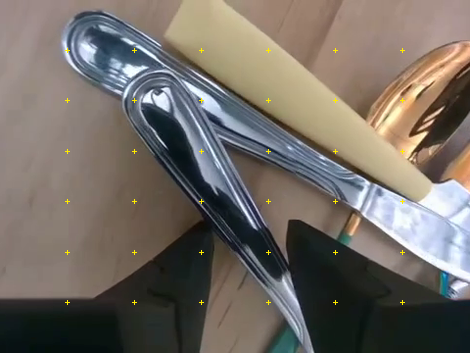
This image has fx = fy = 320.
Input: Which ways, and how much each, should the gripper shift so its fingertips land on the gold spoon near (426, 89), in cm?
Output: right by 4.8, up by 4.8, back by 0.3
